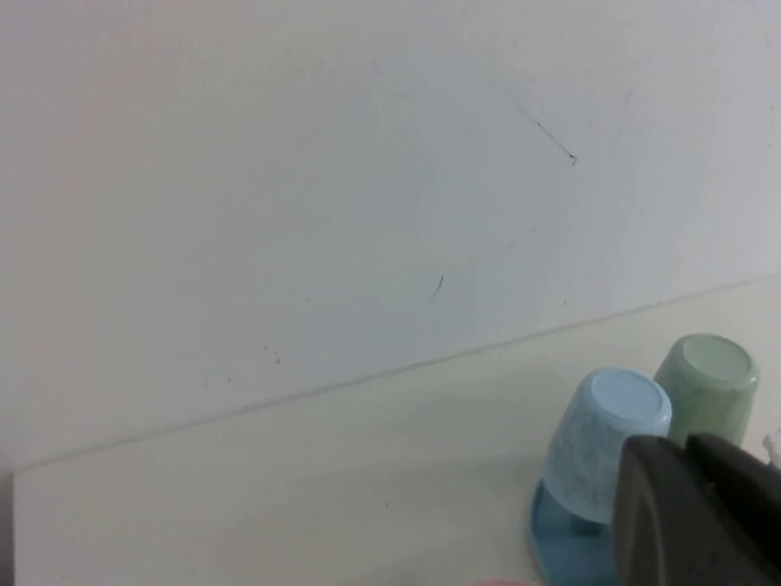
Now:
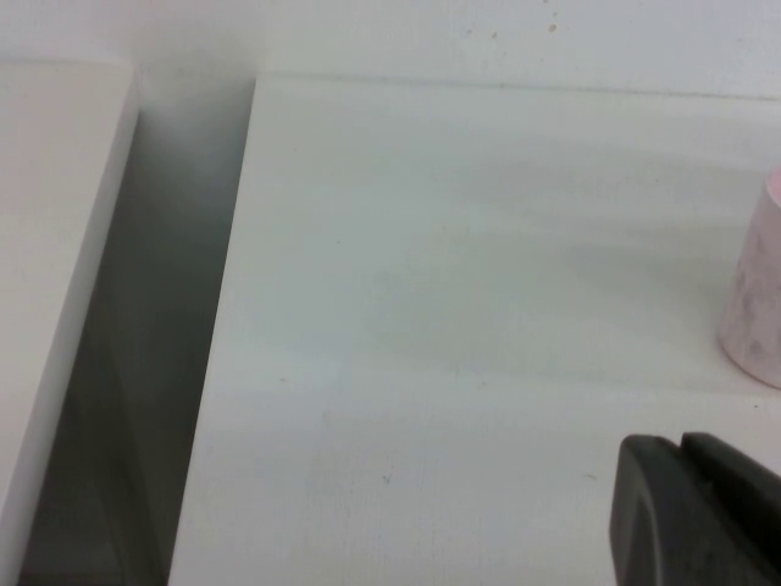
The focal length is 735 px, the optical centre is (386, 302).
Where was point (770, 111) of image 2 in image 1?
[474, 369]
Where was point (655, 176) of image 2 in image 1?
[387, 494]
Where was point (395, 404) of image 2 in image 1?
out of view
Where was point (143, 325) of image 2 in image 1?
out of view
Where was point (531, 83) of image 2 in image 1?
[275, 397]
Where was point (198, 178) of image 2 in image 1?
out of view
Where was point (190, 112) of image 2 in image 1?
out of view
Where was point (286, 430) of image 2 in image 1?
out of view
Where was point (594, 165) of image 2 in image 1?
[337, 496]
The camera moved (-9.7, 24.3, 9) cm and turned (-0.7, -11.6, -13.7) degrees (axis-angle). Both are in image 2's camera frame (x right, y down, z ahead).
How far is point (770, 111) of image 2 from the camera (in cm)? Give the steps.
In image 1: (474, 369)
Lens distortion: small
With the camera's turn undone = (474, 369) rotated by (0.7, 11.6, 13.7) degrees = (611, 401)
Shift in y = 401 - 111 = 290 px
Pixels from centre = 401 - 302 = 99 px
Depth = (focal length · move down - pixels from centre · move ahead) / shift = (735 · 24.3 - 99 · 9) / 290 = (17860.5 - 891) / 290 = 16969.5 / 290 = 58.5 cm
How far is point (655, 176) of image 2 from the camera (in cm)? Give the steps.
In image 1: (387, 494)
Lens distortion: small
With the camera's turn undone = (387, 494) rotated by (0.7, 11.6, 13.7) degrees = (491, 500)
Shift in y = 500 - 176 = 324 px
Pixels from centre = 500 - 302 = 198 px
Depth = (focal length · move down - pixels from centre · move ahead) / shift = (735 · 24.3 - 198 · 9) / 324 = (17860.5 - 1782) / 324 = 16078.5 / 324 = 49.6 cm
